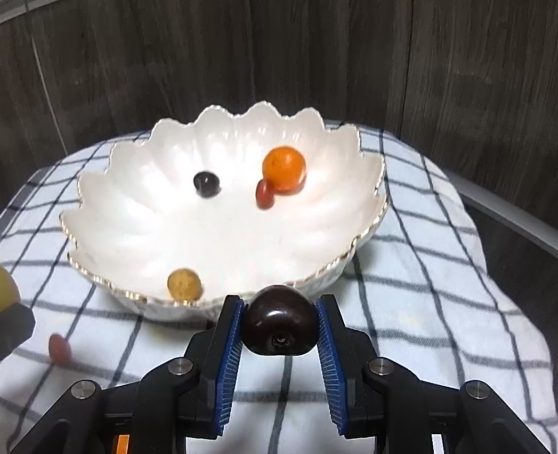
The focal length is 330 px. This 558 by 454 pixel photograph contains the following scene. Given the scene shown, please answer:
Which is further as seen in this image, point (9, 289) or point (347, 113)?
point (347, 113)

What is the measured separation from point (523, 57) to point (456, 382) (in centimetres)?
37.0

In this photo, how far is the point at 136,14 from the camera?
456 mm

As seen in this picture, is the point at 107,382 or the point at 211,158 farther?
the point at 211,158

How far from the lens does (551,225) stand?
0.35m

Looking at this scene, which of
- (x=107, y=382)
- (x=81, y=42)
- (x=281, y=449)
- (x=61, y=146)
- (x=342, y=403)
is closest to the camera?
(x=342, y=403)

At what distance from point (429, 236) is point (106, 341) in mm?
294

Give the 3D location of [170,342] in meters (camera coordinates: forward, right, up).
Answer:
(0.225, -0.080, -0.086)

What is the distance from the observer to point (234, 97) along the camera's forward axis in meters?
0.70

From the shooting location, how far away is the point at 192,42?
0.56 meters

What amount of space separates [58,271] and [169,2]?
0.51 metres

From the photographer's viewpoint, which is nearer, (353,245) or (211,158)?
(353,245)

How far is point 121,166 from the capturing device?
0.32 metres

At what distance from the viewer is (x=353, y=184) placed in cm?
29.4

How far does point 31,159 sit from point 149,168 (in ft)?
1.05

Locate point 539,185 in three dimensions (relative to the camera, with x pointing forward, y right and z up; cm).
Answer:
(34.1, 35.3, 5.2)

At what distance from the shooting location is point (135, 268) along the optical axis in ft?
0.87

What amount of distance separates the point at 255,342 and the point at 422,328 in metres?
0.16

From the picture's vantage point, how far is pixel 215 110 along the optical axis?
0.37 meters

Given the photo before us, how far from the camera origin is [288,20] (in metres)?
0.54

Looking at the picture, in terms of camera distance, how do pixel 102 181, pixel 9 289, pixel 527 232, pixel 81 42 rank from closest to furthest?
pixel 9 289 < pixel 102 181 < pixel 527 232 < pixel 81 42

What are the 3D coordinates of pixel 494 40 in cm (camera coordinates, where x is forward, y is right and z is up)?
(29.4, 27.0, 22.9)

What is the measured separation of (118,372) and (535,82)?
51.9cm
